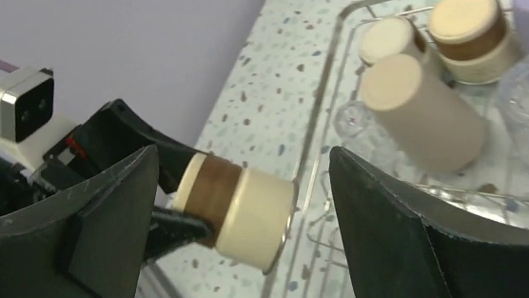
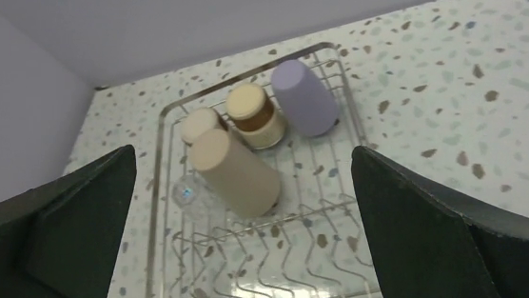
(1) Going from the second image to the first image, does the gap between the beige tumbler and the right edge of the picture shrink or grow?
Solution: Shrink.
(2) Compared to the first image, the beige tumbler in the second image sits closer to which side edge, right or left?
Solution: Left.
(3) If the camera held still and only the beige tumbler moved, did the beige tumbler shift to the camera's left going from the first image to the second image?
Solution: Yes.
